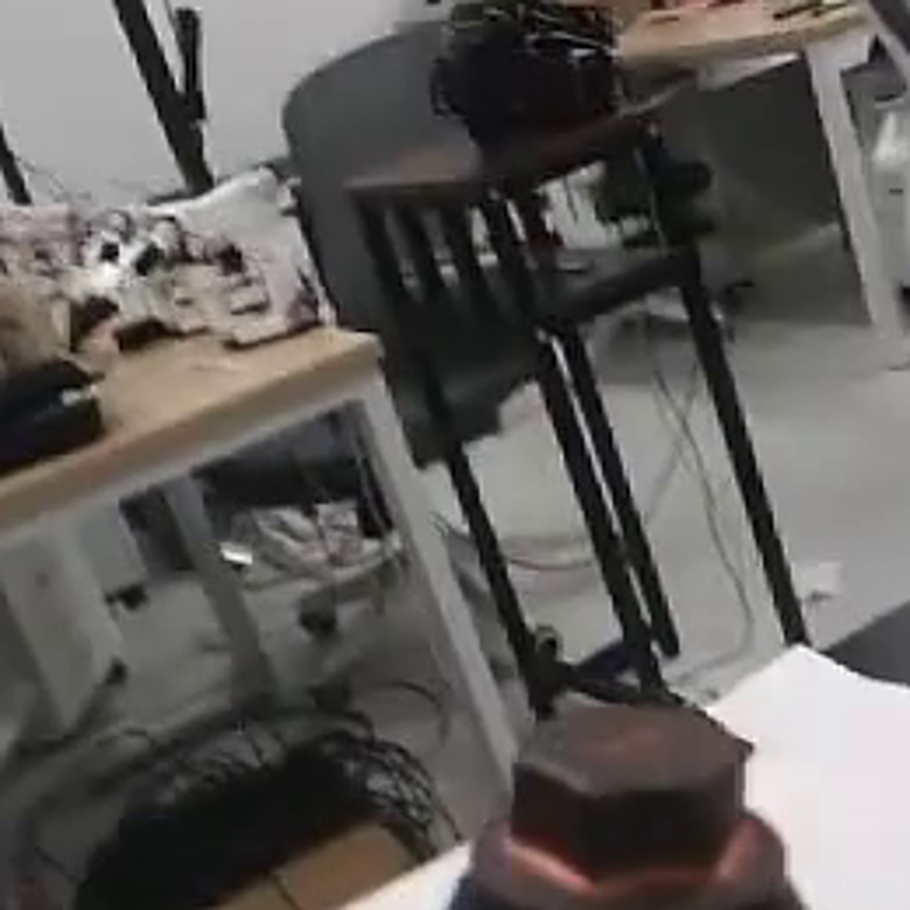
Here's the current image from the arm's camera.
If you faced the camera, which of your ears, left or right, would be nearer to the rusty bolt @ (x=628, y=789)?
left
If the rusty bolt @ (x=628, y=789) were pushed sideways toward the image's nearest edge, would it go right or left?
right
